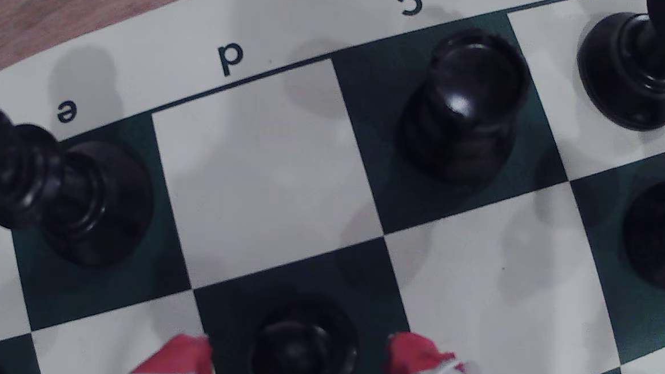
From the viewpoint of this photo, point (3,295) is 13.5 cm away.
From the viewpoint of this photo, point (293,367) is 10.2 cm away.
In this image, the depth of point (200,276) is roughly 13.3 cm.
The camera depth at point (425,102) is 12.3 cm.
From the viewpoint of this photo, point (121,360) is 13.1 cm away.
By my estimate, point (118,258) is 13.2 cm from the camera.
Point (62,213) is at a depth of 11.8 cm.
